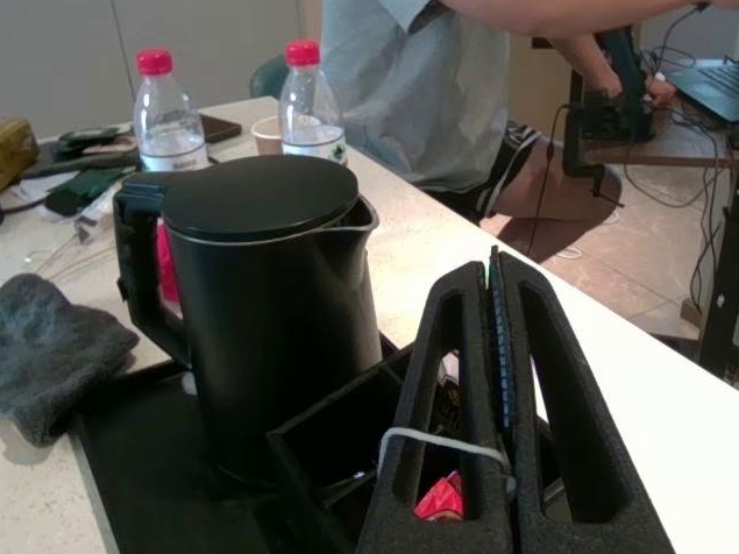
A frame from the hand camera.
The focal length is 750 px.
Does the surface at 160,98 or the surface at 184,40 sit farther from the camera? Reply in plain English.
I'd go with the surface at 184,40.
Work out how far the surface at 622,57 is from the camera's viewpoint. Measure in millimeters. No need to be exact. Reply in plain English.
1150 millimeters, roughly.
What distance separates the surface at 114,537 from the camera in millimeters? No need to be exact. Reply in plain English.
About 460 millimeters.
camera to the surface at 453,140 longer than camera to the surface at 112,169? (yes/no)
Yes
